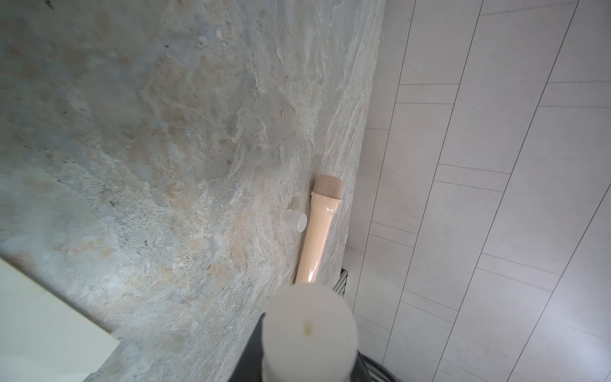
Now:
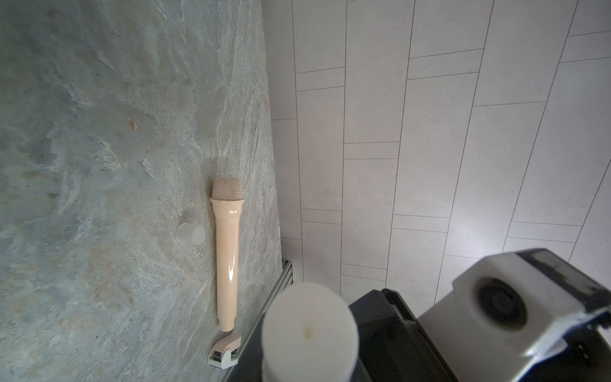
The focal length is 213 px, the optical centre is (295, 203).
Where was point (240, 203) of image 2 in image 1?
[338, 203]
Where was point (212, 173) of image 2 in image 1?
[316, 168]
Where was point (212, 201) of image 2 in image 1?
[313, 194]
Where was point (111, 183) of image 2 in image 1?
[259, 161]
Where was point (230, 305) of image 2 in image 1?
hidden
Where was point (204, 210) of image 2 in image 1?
[304, 201]
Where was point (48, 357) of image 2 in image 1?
[196, 294]
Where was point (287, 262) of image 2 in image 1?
[344, 271]
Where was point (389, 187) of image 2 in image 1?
[484, 221]
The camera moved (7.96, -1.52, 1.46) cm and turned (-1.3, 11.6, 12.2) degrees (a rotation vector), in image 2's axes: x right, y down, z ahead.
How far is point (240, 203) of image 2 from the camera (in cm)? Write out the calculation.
Same point in image 1: (338, 203)
Lens distortion: small
With the camera's turn undone = (338, 203) rotated by (1.3, -11.6, -12.2) degrees = (293, 194)
Parallax in x = 293 − 240 = 53 px
Pixels from centre = 293 − 295 = -2 px
Depth = (focal length × move right − pixels from centre × move ahead) ÷ parallax = (213 × 7.96 − (-2) × 1.46) ÷ 53 = (1695.48 − (-2.92)) ÷ 53 = 1698.4 ÷ 53 = 32.0 cm
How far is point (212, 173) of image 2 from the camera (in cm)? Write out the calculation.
Same point in image 1: (316, 168)
Lens distortion: small
With the camera's turn undone = (316, 168) rotated by (1.3, -11.6, -12.2) degrees = (265, 164)
Parallax in x = 265 − 212 = 53 px
Pixels from centre = 265 − 295 = -30 px
Depth = (focal length × move right − pixels from centre × move ahead) ÷ parallax = (213 × 7.96 − (-30) × 1.46) ÷ 53 = (1695.48 − (-43.8)) ÷ 53 = 1739.28 ÷ 53 = 32.8 cm
